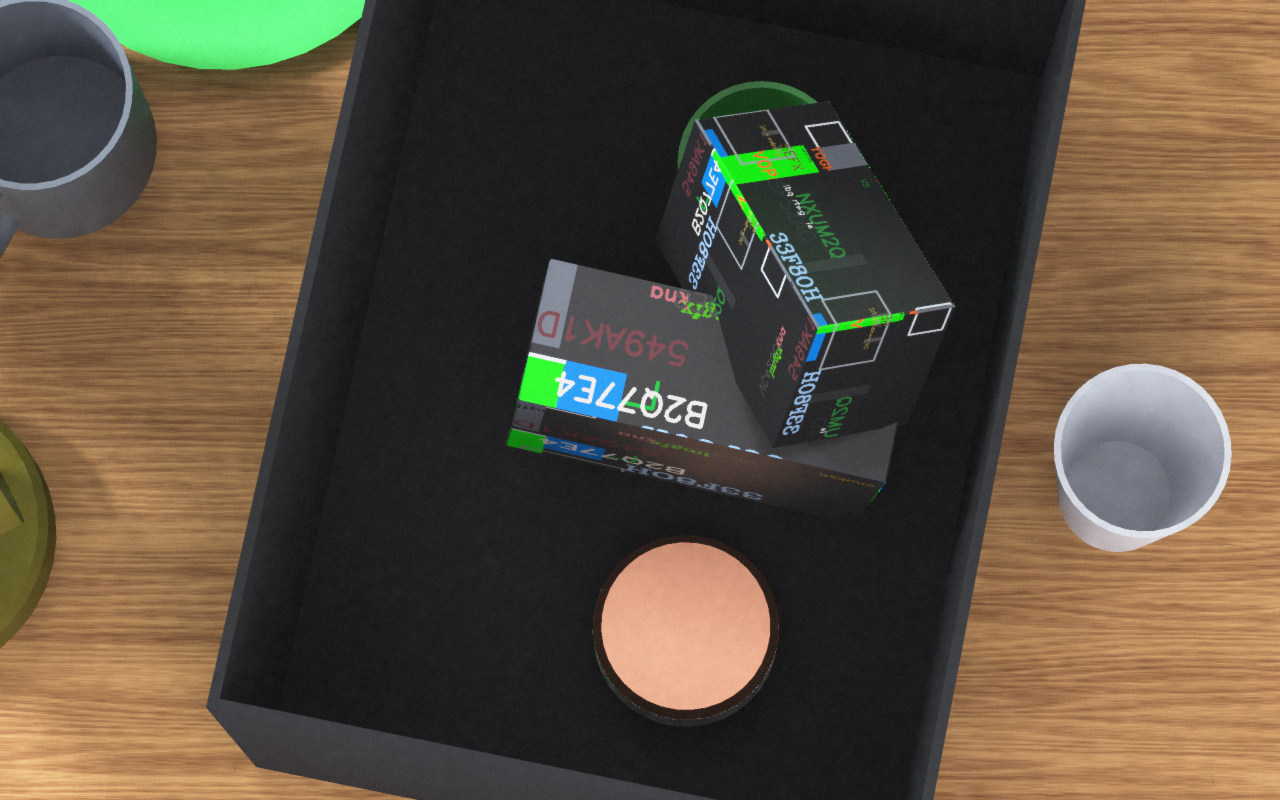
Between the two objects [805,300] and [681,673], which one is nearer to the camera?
[805,300]

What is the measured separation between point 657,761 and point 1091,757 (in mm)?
200

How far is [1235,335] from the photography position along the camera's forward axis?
2008 millimetres

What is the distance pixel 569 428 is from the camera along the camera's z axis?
1.867 m

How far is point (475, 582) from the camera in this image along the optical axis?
198.4cm

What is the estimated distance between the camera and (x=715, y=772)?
1.966 m

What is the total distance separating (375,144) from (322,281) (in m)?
0.113

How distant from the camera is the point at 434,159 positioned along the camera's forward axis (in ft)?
6.640

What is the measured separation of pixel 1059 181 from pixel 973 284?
0.066 m

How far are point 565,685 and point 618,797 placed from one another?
0.207 metres

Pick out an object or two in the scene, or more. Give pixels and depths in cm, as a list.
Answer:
- can (685, 630): 194.4 cm

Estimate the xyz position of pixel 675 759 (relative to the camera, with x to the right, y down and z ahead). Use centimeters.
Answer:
(1.6, 16.6, 196.7)

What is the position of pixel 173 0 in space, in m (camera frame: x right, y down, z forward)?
(-0.222, -0.190, 2.034)

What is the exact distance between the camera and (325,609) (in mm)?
1982

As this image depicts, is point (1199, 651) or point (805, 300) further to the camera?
point (1199, 651)

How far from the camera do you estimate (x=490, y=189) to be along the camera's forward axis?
6.630 feet

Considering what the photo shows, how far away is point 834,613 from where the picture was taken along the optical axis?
1980 millimetres
